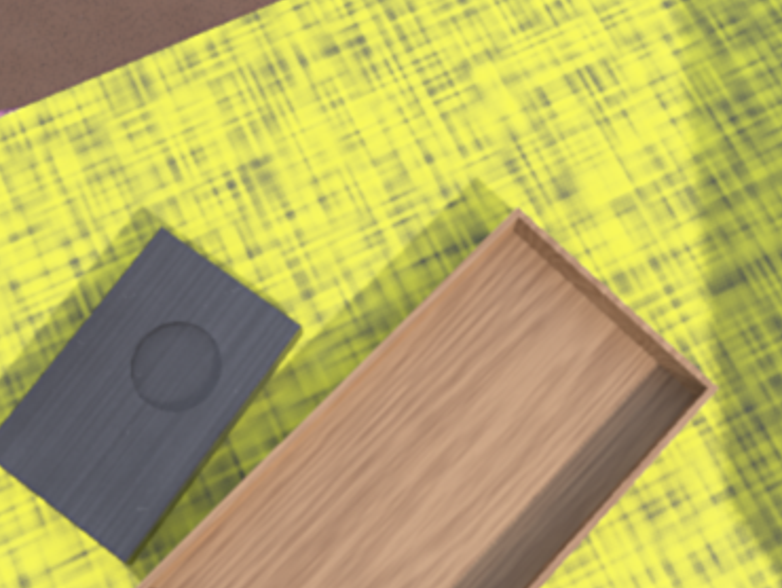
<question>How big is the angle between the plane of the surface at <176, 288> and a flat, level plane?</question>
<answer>0 degrees</answer>
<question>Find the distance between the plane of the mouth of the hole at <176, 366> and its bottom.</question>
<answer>0.4 centimetres</answer>
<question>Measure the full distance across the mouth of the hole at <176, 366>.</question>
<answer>2.3 centimetres</answer>
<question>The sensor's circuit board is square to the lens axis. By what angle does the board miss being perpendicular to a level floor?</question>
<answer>76 degrees</answer>
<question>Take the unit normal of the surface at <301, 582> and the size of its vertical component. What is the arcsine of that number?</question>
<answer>90 degrees</answer>
